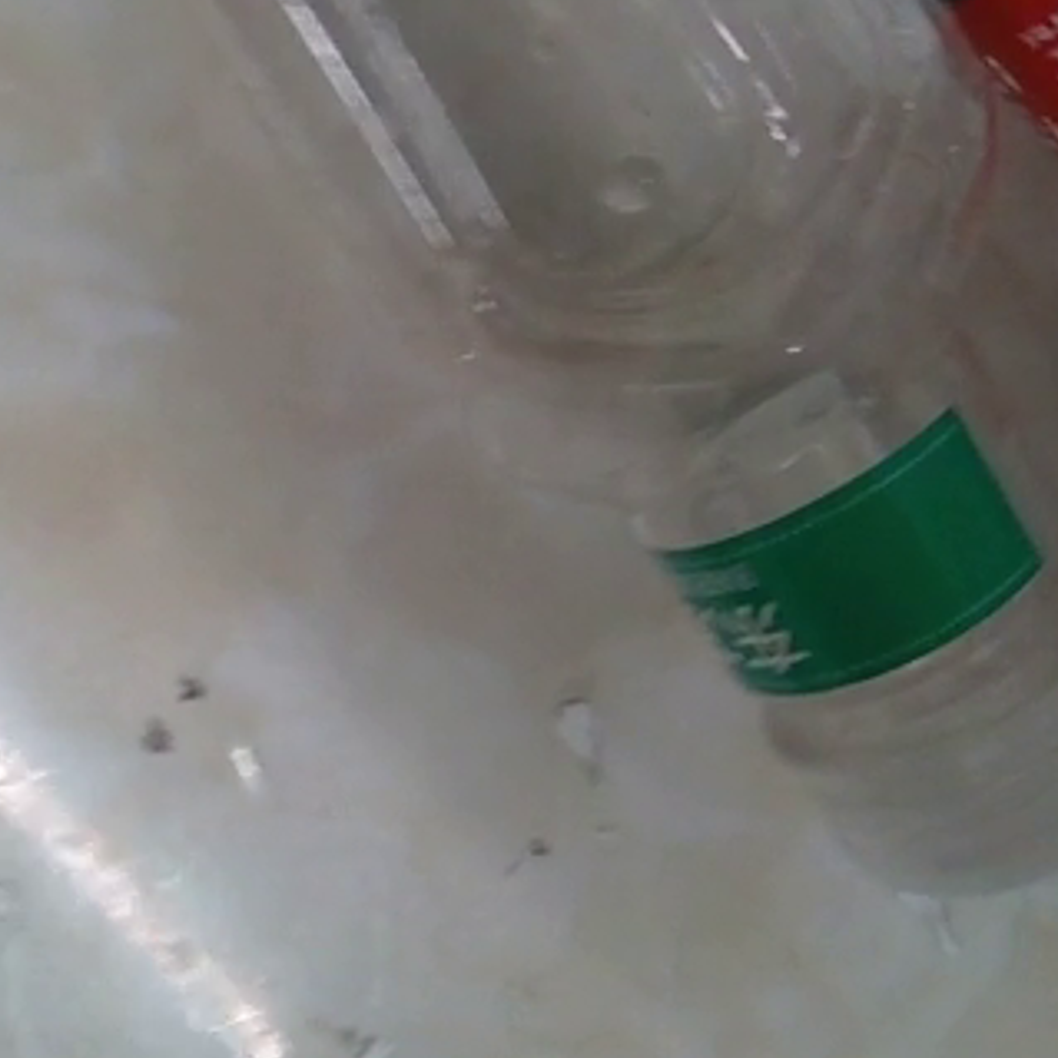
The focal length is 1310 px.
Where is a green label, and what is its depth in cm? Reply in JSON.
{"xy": [883, 572], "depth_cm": 12.1}
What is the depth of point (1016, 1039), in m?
0.178
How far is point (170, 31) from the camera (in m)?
0.162
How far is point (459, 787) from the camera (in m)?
0.172
